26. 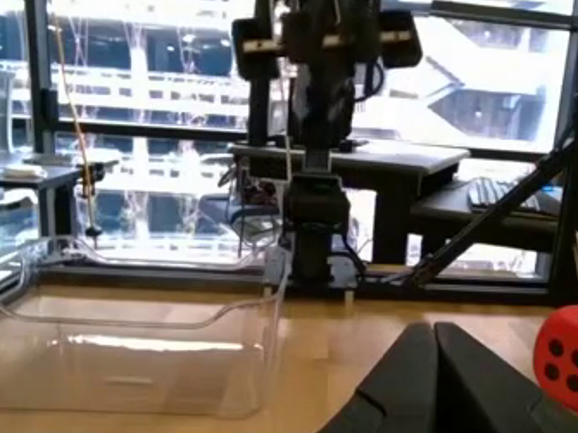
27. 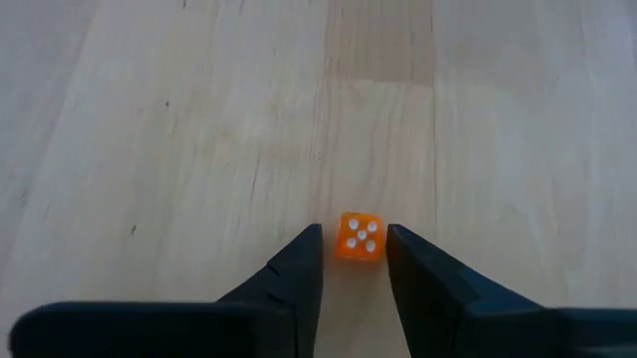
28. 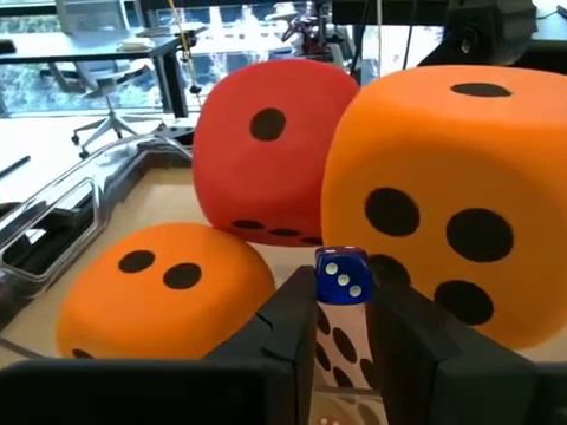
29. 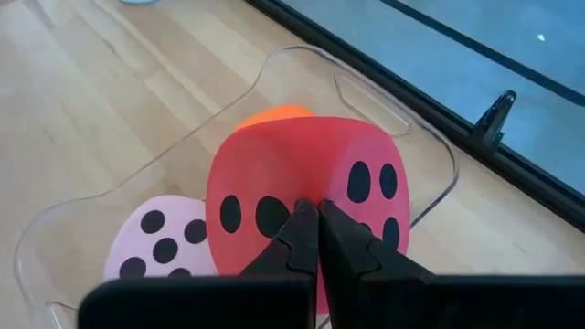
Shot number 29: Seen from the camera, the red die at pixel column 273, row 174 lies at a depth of 0.122 metres.
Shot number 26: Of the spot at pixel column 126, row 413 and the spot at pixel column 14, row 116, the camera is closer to the spot at pixel column 126, row 413.
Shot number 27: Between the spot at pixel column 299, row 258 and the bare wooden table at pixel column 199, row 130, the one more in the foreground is the spot at pixel column 299, row 258.
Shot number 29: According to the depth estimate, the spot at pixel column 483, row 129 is 0.299 metres from the camera.
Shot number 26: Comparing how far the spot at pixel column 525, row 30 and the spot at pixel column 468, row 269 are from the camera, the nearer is the spot at pixel column 468, row 269.
